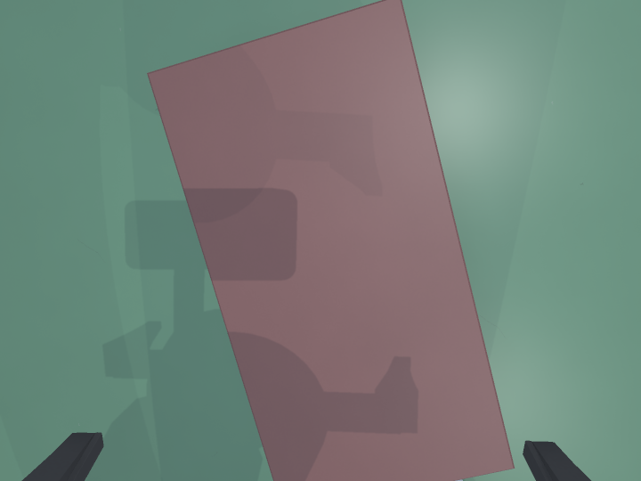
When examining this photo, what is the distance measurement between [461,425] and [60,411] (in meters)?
0.271

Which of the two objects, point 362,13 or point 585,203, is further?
point 585,203

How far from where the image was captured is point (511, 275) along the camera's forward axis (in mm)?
317

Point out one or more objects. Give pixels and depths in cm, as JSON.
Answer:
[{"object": "box", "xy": [336, 251], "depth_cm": 22.4}]

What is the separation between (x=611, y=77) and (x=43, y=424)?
42.4 cm

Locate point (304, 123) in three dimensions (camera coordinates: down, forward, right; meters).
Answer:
(-0.049, 0.217, -0.007)

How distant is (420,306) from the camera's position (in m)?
0.226

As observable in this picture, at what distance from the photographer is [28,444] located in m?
0.357

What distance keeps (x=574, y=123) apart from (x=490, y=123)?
0.048 metres

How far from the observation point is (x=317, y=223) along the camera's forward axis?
22.3cm

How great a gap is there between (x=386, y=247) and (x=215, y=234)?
7.5 centimetres

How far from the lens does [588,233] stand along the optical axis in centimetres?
31.0

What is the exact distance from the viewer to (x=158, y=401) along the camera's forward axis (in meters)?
0.345

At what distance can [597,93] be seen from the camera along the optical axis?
298mm

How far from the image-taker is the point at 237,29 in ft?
1.002

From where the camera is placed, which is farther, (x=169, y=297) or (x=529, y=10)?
(x=169, y=297)

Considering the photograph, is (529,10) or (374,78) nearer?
(374,78)

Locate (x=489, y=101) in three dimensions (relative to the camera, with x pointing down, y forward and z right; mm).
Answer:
(-81, 302, 99)
